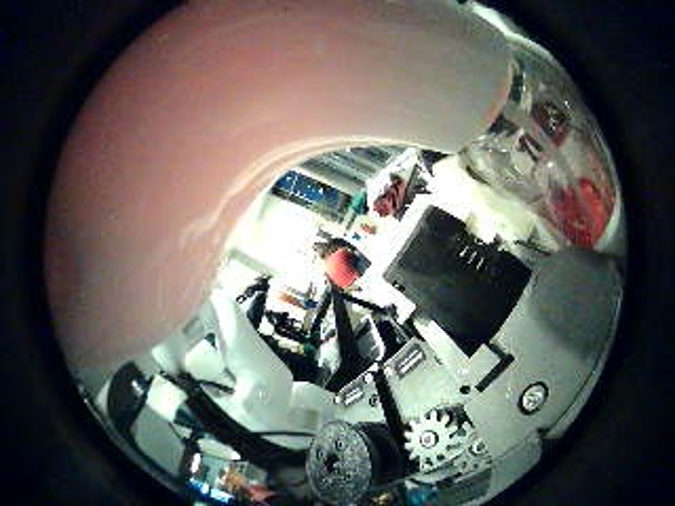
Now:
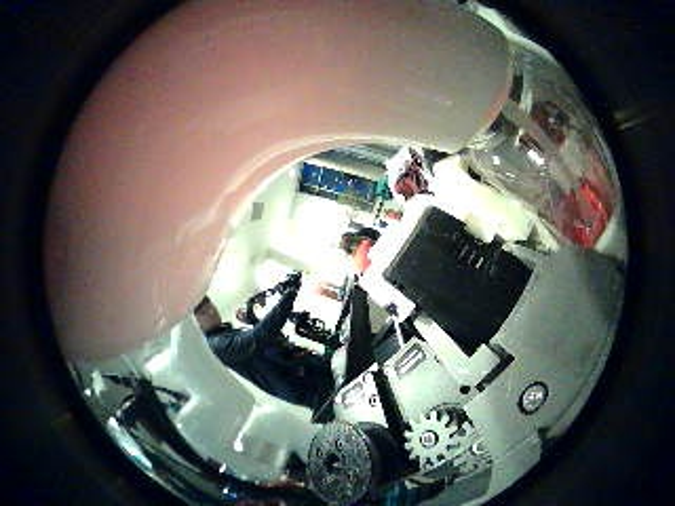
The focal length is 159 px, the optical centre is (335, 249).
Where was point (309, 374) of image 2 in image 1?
[296, 372]
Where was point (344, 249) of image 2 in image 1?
[318, 256]
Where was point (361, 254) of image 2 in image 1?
[333, 260]
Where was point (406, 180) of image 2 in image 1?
[382, 200]
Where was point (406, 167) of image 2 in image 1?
[384, 189]
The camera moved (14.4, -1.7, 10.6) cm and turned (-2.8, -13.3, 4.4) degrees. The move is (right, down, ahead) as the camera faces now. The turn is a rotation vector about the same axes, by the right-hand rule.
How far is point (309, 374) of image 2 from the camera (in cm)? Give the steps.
In image 1: (296, 372)
Lens distortion: too large to triangulate
Depth ~ 70.6 cm
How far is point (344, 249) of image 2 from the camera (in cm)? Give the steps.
In image 1: (318, 256)
Lens distortion: small
With the camera's turn undone = (318, 256) rotated by (2.8, 13.3, -4.4) degrees = (355, 248)
Parallax in x = 355 - 344 = 11 px
Pixels from centre = 355 - 335 = 20 px
Depth = (focal length * move right - pixels from centre * move ahead) / parallax = (159 * 14.4 - 20 * 10.6) / 11 = (2289.6 - 212) / 11 = 2077.6 / 11 = 188.9 cm
